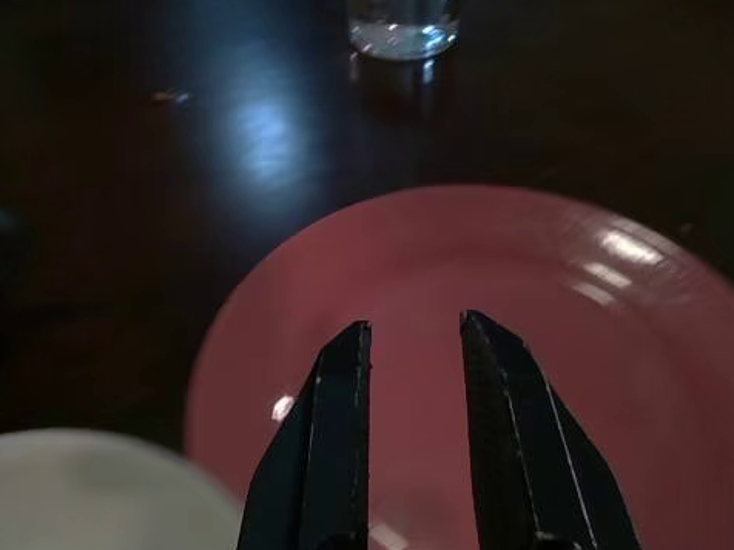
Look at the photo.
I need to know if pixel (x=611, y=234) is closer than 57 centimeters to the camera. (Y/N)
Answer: Y
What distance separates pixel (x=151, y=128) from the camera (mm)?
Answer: 368 millimeters
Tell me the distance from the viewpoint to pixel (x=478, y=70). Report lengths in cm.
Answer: 42 centimeters
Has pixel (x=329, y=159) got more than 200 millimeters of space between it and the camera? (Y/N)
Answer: Y
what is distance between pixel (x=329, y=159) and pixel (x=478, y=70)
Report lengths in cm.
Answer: 14 centimeters
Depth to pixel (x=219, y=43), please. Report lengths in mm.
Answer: 439 millimeters
